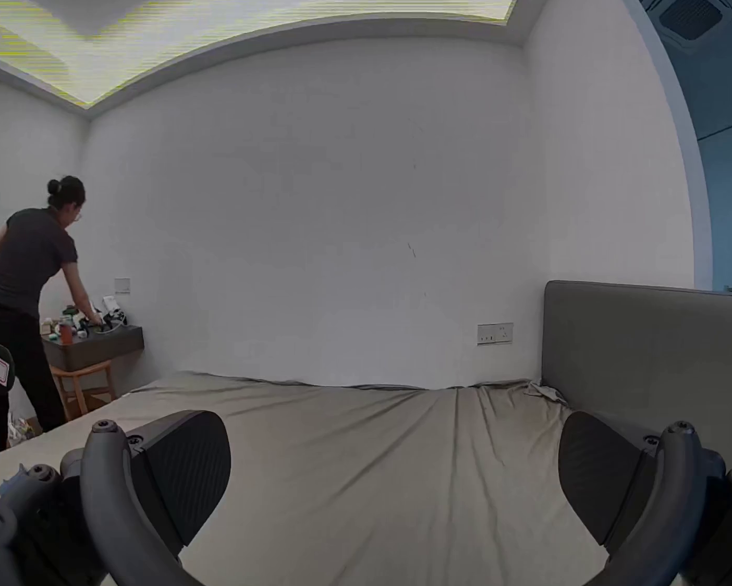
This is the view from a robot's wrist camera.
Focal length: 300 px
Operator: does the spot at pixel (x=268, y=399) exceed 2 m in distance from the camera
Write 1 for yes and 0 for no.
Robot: 0
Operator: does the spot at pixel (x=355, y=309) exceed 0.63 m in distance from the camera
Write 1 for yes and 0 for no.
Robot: 1
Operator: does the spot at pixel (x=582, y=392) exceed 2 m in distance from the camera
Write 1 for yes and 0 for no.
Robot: 0
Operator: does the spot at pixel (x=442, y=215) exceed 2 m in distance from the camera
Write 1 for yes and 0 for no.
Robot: 0
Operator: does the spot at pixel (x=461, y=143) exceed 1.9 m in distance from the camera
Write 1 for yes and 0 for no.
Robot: 0
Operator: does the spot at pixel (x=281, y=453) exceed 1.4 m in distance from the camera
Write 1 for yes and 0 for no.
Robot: 0
